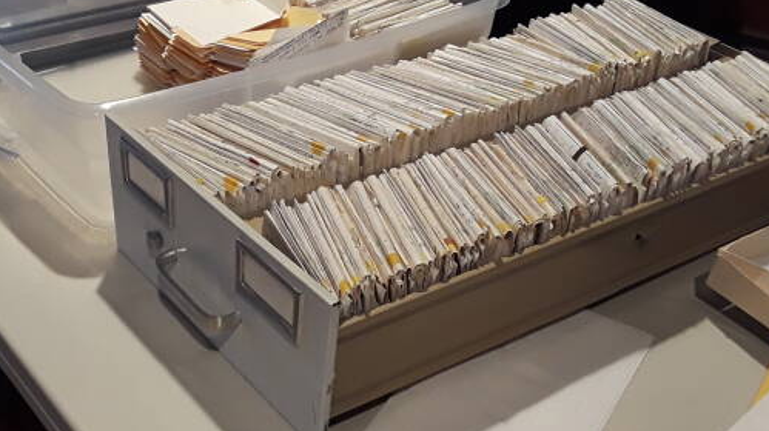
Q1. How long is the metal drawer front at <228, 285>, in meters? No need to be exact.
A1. ~0.29 meters.

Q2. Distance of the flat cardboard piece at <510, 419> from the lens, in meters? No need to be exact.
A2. ~1.04 meters.

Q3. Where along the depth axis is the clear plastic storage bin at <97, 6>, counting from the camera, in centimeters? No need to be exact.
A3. ~150 centimeters.

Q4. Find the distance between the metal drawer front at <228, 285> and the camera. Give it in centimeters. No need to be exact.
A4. ~102 centimeters.

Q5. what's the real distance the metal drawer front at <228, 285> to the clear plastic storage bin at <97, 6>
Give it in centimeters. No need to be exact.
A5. ~61 centimeters.

